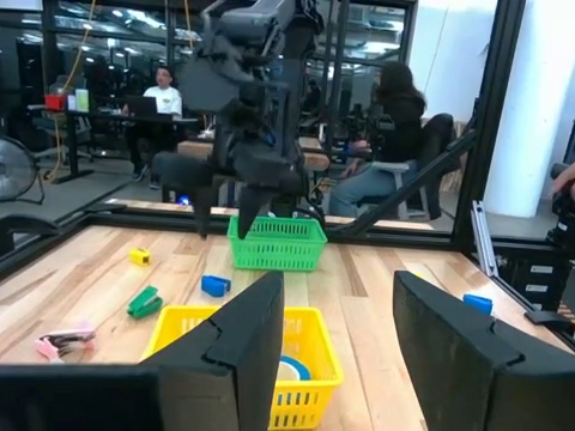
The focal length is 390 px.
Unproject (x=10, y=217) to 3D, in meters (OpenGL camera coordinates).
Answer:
(-0.431, -0.003, -0.621)

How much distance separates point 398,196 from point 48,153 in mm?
4705

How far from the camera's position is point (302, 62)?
25.70 inches

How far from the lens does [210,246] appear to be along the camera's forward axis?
0.694m

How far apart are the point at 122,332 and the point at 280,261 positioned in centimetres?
25.0

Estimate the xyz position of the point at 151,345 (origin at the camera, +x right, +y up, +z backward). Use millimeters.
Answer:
(-111, -107, -322)

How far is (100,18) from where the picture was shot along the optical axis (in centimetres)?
438.6

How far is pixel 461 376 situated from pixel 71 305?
50.7cm

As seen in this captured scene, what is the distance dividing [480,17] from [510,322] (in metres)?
4.617

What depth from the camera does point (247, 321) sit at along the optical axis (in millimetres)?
74

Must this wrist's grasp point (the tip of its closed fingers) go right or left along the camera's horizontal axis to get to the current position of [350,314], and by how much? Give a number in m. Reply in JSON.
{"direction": "right", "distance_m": 0.068}

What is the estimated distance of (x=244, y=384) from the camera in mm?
64

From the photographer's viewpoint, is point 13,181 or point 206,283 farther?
point 13,181

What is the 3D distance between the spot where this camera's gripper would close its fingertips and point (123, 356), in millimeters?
359

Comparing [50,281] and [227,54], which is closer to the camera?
[227,54]

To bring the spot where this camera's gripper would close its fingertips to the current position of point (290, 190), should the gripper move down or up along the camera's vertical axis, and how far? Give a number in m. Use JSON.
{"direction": "up", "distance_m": 0.053}

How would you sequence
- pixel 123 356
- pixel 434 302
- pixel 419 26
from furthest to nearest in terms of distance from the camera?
pixel 419 26 → pixel 123 356 → pixel 434 302

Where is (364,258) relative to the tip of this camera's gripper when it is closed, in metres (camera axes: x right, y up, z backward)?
(0.125, -0.057, -0.590)

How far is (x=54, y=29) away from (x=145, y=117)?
1761mm

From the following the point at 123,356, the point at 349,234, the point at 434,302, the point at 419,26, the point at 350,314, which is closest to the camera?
the point at 434,302

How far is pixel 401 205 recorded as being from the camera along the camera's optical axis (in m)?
0.797

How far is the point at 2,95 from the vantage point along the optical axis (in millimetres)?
4558

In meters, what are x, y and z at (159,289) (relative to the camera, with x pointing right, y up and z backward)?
(-0.171, -0.099, -0.529)

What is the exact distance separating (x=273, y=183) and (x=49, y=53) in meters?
5.103

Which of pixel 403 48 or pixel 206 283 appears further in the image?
pixel 403 48

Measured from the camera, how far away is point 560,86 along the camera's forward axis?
3232 millimetres

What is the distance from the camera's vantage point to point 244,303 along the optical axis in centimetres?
8.2
